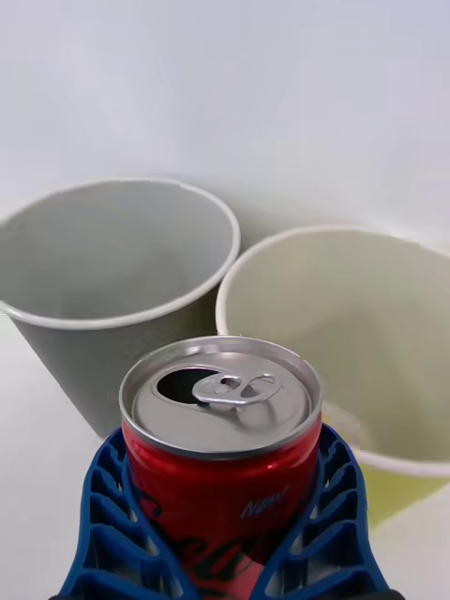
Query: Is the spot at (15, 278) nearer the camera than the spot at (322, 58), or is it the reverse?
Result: The spot at (322, 58).
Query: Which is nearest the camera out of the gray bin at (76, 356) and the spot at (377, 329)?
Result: The gray bin at (76, 356).
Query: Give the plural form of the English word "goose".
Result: Geese
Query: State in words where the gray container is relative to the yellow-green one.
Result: The gray container is next to the yellow-green one, on its left.
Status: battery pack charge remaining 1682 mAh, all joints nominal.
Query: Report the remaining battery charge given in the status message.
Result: The remaining battery charge is 1682 mAh.
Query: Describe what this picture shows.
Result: A blue gripper holds an opened red drink can in front of two round, open containers, one gray and one yellow-green, against a white background.
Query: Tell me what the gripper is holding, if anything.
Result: The gripper is holding a red drink can with a silver top.
